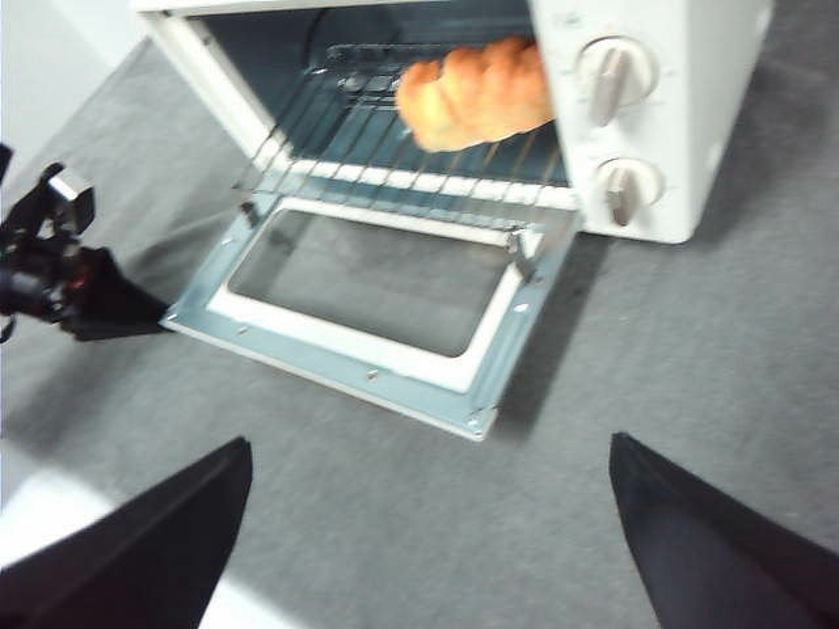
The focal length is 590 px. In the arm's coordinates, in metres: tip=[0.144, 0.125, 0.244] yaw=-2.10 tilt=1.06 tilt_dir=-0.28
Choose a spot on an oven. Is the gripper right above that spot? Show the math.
Oven: pixel (386, 269)
Where the gripper would land: below the picture
Offset right in the picture ≈ -0.129 m
Offset up in the picture ≈ 0.258 m
Picture right, in the arm's axes = (cos(yaw), sin(yaw)) = (cos(-2.10), sin(-2.10)) = (-0.505, -0.863)
Picture up, in the arm's axes = (-sin(yaw), cos(yaw)) = (0.863, -0.505)
Move = offset right · picture right + offset up · picture up = -0.129 · (-0.505, -0.863) + 0.258 · (0.863, -0.505) = (0.288, -0.019) m
New position = tip + move = (0.144, 0.125) + (0.288, -0.019) = (0.432, 0.106) m
Length of the move = √(0.288² + (-0.019)²) = 0.289 m
Lined up (within 0.02 m)? 0.289 ≥ 0.02, so no
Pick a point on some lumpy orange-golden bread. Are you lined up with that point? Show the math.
Lumpy orange-golden bread: pixel (485, 95)
Where the gripper would land: below the picture
Offset right in the picture ≈ -0.008 m
Offset up in the picture ≈ 0.267 m
Picture right, in the arm's axes = (cos(yaw), sin(yaw)) = (cos(-2.10), sin(-2.10)) = (-0.505, -0.863)
Picture up, in the arm's axes = (-sin(yaw), cos(yaw)) = (0.863, -0.505)
Move = offset right · picture right + offset up · picture up = -0.008 · (-0.505, -0.863) + 0.267 · (0.863, -0.505) = (0.234, -0.128) m
New position = tip + move = (0.144, 0.125) + (0.234, -0.128) = (0.378, -0.003) m
Length of the move = √(0.234² + (-0.128)²) = 0.267 m
Lined up (within 0.02 m)? 0.267 ≥ 0.02, so no
